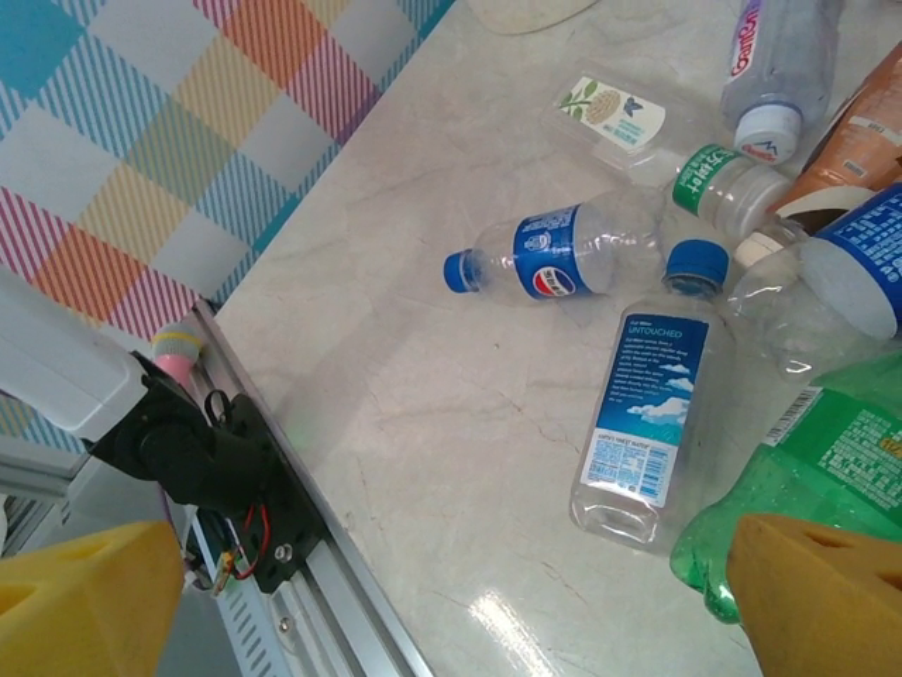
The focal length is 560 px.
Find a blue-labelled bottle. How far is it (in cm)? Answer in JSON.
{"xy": [650, 450], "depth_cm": 25.2}
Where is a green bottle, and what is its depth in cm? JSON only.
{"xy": [825, 466], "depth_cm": 20.5}
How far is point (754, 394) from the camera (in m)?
0.286
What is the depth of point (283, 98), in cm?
65.4
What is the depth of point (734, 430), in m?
0.284
